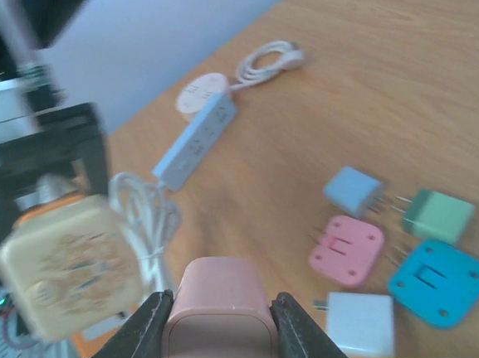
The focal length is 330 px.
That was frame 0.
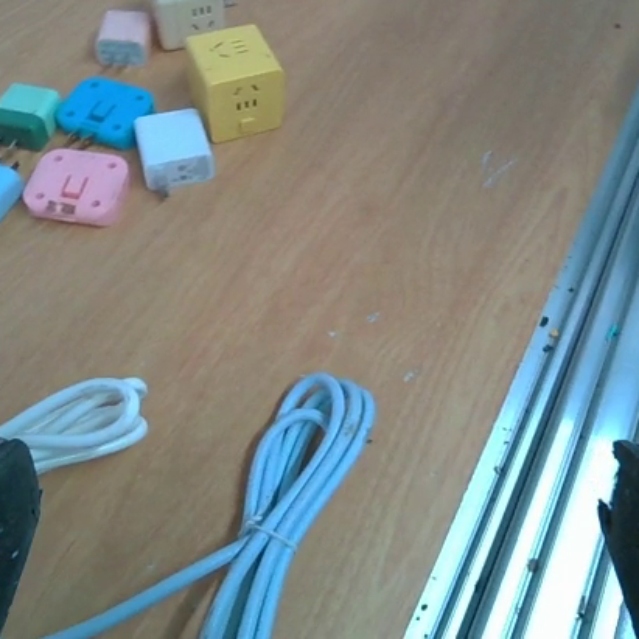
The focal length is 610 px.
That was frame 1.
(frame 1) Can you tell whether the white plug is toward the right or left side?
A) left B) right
A) left
